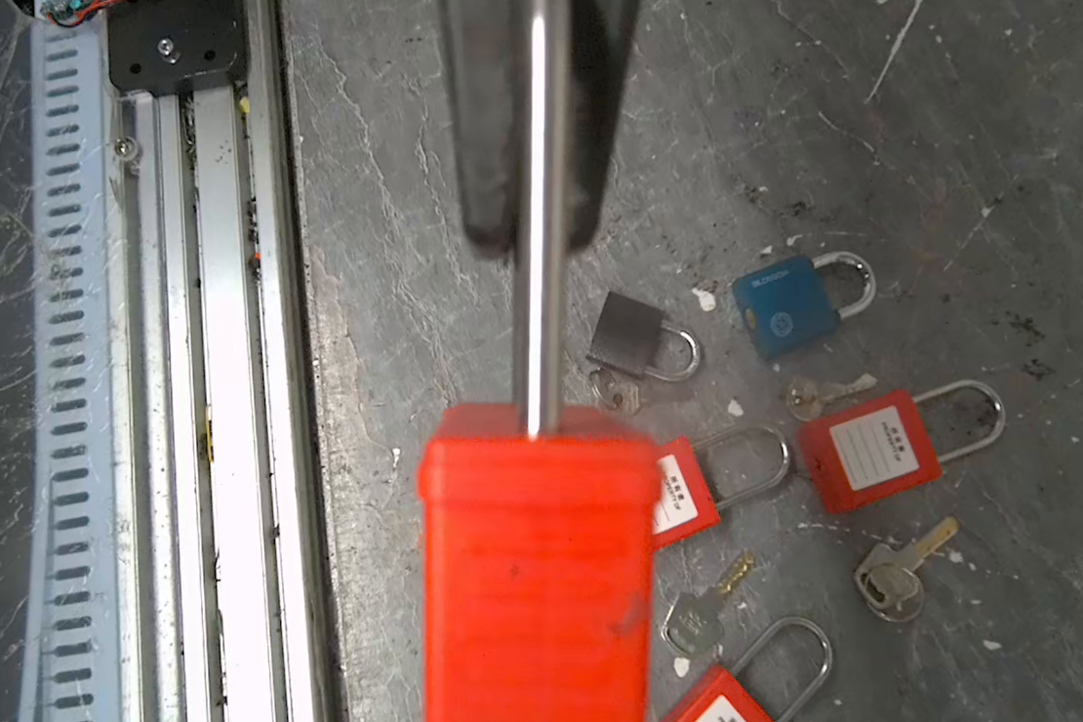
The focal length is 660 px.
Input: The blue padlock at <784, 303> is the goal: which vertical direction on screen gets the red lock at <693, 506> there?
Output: up
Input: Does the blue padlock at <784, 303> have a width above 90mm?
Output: no
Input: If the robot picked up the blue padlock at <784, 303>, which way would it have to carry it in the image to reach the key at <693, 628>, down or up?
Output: down
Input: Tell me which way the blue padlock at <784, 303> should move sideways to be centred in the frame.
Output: left
